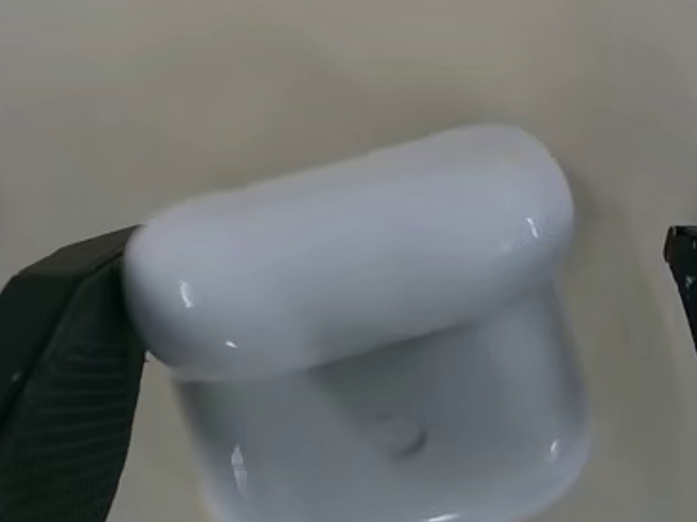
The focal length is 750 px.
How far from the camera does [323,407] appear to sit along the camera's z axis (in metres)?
0.096

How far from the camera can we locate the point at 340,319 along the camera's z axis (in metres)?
0.087

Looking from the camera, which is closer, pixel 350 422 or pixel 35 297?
pixel 35 297

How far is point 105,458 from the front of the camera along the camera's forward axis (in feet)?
0.258

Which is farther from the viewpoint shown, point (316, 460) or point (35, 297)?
point (316, 460)

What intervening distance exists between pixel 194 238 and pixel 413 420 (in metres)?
0.037

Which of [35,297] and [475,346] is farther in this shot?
[475,346]

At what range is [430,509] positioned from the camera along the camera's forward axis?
0.101 m

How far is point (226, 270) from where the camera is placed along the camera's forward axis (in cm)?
8.3

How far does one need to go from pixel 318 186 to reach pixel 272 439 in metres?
0.033

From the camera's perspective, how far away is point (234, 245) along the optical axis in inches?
3.33

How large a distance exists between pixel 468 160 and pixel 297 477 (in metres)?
0.046

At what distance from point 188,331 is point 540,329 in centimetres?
4.8

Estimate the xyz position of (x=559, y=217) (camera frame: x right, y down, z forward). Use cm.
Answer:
(2.6, -0.6, 9.3)

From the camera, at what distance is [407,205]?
0.285ft

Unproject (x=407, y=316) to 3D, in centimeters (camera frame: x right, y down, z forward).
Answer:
(0.7, 0.6, 8.9)

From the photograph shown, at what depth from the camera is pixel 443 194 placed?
0.288ft

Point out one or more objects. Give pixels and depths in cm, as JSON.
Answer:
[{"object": "white case", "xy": [388, 437], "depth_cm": 9.8}]
